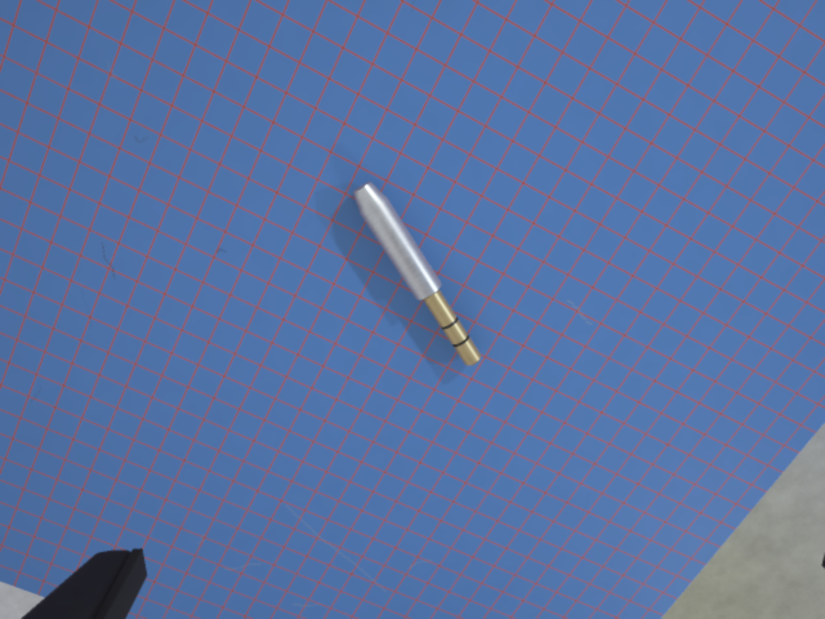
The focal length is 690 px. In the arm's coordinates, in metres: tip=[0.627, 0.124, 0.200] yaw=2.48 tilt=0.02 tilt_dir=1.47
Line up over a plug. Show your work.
Plug: pixel (413, 266)
Spot straight below the gripper: (438, 271)
Error right in the picture ≈ -0.008 m
Error up in the picture ≈ 0.005 m
Picture right, in the arm's axes = (cos(yaw), sin(yaw)) = (cos(2.48), sin(2.48)) = (-0.789, 0.614)
Picture up, in the arm's axes = (-sin(yaw), cos(yaw)) = (-0.614, -0.789)
Move = error right · picture right + error up · picture up = -0.008 · (-0.789, 0.614) + 0.005 · (-0.614, -0.789) = (0.003, -0.009) m
Target = tip + move = (0.627, 0.124) + (0.003, -0.009) = (0.630, 0.115) m
Distance to move = √(0.003² + (-0.009)²) = 0.009 m
Lined up already (within 0.02 m)? 0.009 < 0.02, so yes
